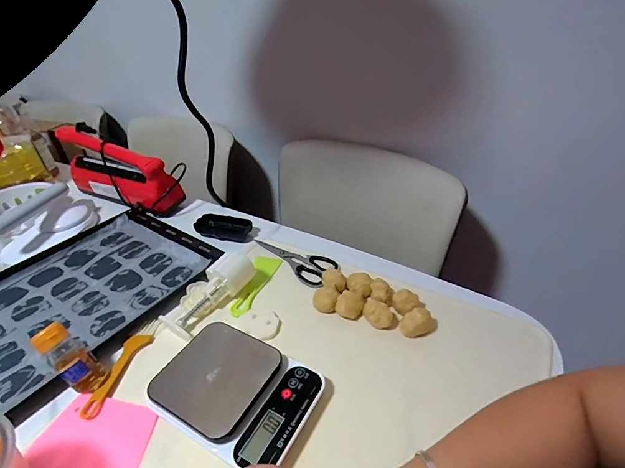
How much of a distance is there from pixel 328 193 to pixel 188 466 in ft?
1.96

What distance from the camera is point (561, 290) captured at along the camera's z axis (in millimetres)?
867

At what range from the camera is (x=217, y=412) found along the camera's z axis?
0.39 metres

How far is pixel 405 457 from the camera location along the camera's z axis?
379 millimetres

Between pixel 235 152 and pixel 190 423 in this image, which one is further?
pixel 235 152

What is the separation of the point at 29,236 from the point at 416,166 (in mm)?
768

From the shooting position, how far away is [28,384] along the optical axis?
0.46 m

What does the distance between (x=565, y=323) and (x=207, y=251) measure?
878 mm

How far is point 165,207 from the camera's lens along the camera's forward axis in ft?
2.53

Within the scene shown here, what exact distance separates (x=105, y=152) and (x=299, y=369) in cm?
62.5

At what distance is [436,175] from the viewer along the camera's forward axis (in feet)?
2.24

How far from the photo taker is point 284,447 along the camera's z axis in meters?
0.37

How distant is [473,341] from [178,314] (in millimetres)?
415

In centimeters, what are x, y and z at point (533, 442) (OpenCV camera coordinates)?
(19.1, 18.0, 31.2)

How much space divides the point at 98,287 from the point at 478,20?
0.75 m

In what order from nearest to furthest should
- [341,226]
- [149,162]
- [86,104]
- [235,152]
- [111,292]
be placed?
[111,292] → [149,162] → [341,226] → [235,152] → [86,104]

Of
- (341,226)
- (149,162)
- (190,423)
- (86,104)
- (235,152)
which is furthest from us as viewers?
(86,104)

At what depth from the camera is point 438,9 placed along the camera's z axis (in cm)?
64.7

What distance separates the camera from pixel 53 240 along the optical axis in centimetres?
69.4

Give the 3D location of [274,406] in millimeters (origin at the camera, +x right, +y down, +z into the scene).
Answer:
(-43, 193, 403)

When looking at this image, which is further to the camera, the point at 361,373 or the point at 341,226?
the point at 341,226

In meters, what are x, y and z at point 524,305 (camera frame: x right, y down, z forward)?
(0.547, 0.184, 0.930)

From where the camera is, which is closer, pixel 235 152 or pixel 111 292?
pixel 111 292
